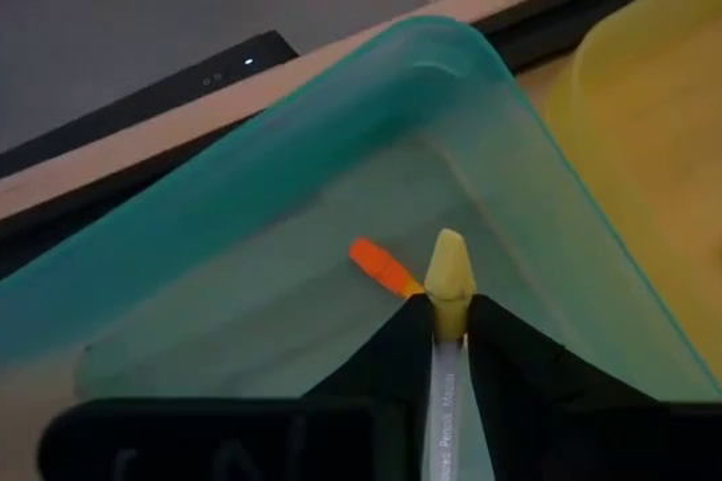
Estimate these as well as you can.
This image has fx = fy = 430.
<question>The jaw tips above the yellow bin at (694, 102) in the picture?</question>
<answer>no</answer>
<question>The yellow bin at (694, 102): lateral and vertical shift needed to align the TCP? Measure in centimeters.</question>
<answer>right 10.0; up 5.1</answer>
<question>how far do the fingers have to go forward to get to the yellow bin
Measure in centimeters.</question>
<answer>8.3</answer>
